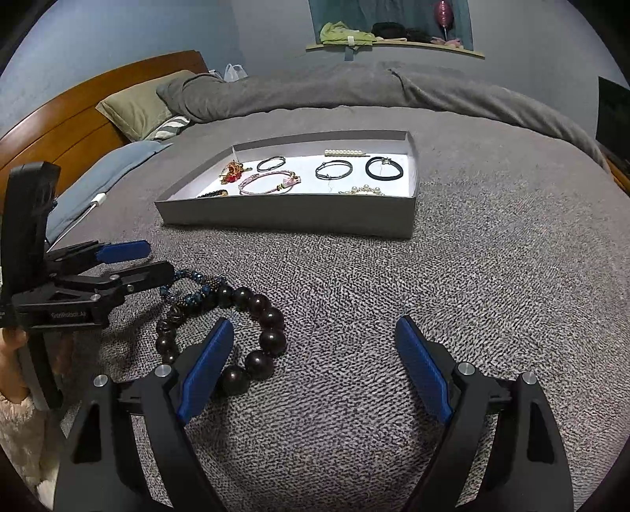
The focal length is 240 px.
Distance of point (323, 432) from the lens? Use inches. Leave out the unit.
3.5
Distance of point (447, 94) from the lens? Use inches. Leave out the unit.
19.4
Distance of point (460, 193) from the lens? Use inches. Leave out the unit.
8.2
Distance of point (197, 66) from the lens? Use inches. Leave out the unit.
47.4
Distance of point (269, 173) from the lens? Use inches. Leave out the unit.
12.6
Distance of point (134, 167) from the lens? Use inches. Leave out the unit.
24.4
